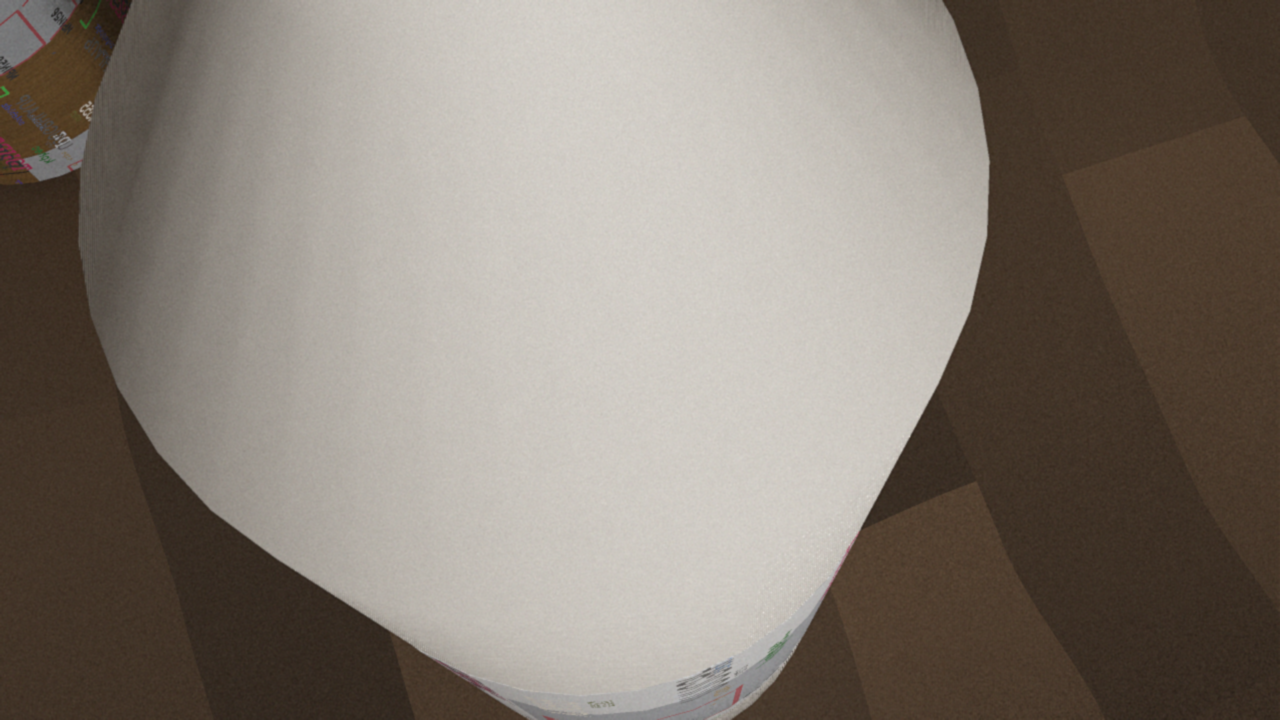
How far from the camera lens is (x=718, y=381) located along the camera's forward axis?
124 mm

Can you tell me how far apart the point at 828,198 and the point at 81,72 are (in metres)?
0.297

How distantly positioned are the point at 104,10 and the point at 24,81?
26 mm

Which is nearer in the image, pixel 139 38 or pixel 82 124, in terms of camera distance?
pixel 139 38

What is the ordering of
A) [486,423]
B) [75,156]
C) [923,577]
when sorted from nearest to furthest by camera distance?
[486,423], [923,577], [75,156]

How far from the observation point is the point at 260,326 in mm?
121

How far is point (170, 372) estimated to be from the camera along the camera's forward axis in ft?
0.444

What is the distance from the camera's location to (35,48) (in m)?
0.355

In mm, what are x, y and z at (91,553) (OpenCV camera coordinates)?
(-132, 47, 380)

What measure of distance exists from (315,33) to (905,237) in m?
0.056

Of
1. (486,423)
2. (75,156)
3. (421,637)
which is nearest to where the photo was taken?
(486,423)

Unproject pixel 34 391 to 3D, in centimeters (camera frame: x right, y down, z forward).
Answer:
(-15.1, 0.8, 39.2)

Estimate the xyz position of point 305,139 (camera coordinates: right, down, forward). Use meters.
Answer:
(-0.022, -0.015, 0.105)

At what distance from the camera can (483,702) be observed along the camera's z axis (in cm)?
36.7

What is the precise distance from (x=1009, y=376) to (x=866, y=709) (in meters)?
0.088

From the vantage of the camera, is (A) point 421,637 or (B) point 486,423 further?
(A) point 421,637

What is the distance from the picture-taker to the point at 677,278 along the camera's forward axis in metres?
0.115

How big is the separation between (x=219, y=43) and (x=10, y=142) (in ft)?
0.996

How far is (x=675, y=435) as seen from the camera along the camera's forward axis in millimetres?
126

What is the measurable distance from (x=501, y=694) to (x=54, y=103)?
209mm

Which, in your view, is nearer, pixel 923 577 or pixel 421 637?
pixel 421 637

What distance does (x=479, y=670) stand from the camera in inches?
7.85

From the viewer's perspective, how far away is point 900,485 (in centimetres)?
37.8
